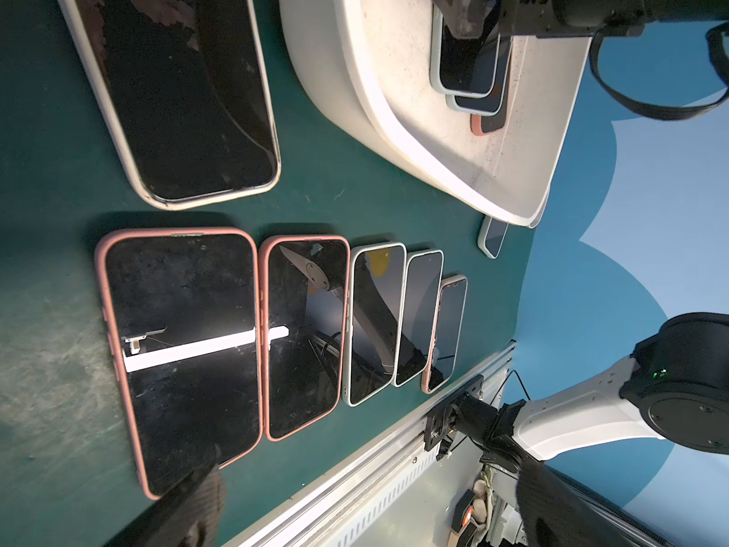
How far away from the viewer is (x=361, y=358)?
0.290 metres

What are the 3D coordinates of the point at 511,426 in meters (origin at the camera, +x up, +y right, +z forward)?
(-0.210, 0.216, 0.430)

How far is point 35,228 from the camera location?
0.127 metres

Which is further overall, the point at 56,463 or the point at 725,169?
the point at 725,169

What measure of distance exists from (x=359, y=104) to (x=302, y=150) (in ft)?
0.218

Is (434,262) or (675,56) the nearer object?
(434,262)

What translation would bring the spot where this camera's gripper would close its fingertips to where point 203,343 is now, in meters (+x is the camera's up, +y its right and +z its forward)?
(0.018, -0.096, 0.086)

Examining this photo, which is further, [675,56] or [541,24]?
[675,56]

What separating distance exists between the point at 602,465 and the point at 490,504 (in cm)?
29.1

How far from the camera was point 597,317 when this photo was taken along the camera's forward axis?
25.32 inches

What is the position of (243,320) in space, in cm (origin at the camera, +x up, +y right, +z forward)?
(-2.8, -7.6, 19.2)

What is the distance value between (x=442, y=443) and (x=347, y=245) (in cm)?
44.7

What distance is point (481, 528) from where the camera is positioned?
0.786 meters

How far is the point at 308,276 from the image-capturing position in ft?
0.729

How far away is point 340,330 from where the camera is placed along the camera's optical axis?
0.851 feet

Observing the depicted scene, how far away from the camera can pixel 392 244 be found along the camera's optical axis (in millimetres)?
285

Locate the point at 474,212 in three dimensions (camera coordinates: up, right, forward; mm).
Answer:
(75, 149, 417)

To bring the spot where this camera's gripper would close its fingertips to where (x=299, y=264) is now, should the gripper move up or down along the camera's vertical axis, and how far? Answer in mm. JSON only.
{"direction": "up", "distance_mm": 62}

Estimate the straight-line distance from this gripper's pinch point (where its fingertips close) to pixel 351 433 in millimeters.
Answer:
252

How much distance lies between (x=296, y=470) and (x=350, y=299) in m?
0.155

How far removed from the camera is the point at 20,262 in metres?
0.125

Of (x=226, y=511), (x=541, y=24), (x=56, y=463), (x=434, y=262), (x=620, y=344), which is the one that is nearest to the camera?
(x=56, y=463)

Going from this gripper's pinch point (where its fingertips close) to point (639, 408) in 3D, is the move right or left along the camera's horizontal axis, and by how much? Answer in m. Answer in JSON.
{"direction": "right", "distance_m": 0.247}

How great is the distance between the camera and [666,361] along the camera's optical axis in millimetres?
258

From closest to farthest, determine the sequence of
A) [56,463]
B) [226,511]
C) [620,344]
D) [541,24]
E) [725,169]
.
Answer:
[56,463]
[541,24]
[226,511]
[725,169]
[620,344]

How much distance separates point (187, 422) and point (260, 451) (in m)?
0.077

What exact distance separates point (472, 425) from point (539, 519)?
0.461m
